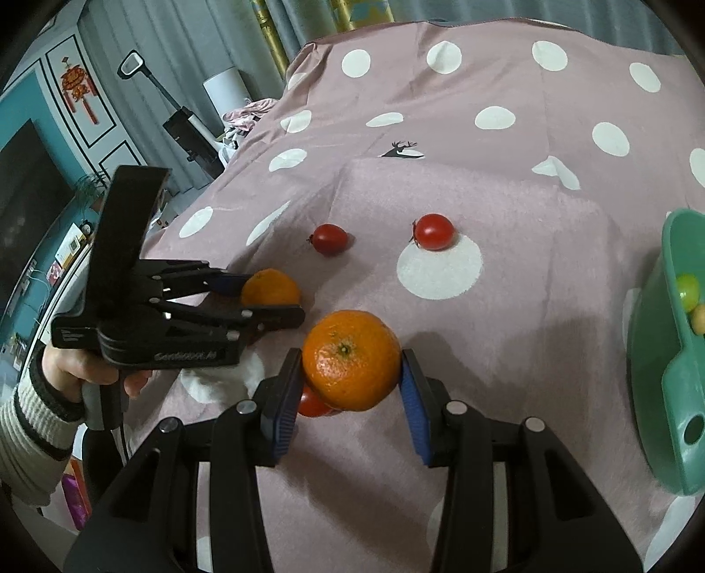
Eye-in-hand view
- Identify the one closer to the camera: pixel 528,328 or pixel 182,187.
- Pixel 528,328
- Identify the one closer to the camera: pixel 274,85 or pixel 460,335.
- Pixel 460,335
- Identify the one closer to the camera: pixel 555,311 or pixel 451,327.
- Pixel 555,311
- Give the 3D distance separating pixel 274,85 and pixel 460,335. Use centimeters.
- 129.9 centimeters
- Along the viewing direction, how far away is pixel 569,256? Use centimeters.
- 14.8 centimeters
